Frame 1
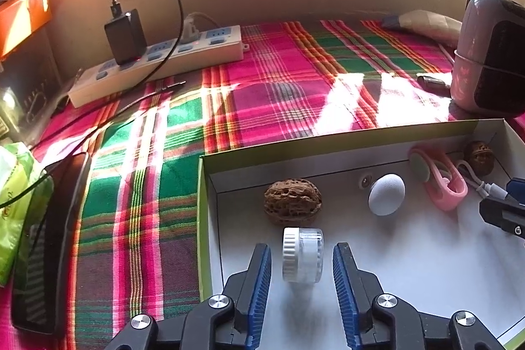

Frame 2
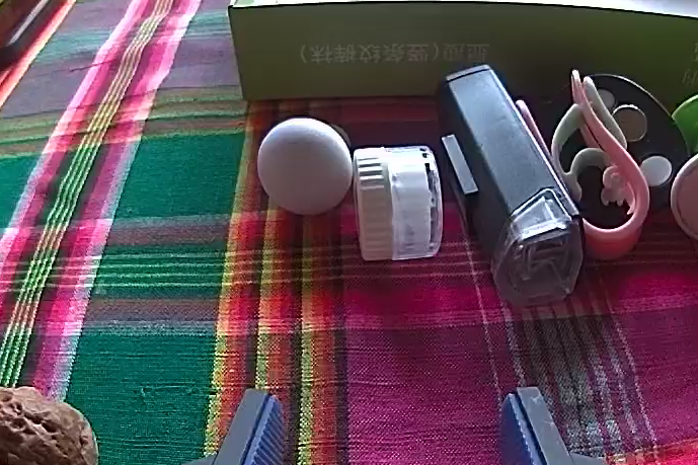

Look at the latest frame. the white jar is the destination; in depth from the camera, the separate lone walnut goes farther
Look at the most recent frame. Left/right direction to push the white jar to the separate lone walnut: left.
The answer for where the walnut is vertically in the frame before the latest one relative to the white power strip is down.
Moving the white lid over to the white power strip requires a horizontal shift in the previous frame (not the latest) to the left.
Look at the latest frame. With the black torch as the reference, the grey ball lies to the left in the picture.
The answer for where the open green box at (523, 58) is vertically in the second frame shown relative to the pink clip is up.
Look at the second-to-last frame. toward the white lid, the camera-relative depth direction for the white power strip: closer
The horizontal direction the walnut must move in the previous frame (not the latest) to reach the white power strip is left.
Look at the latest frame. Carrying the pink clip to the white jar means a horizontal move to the left in the frame.
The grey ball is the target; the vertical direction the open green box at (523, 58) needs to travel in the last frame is down.
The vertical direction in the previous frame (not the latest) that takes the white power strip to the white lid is down.
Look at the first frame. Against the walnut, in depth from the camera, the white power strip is farther.
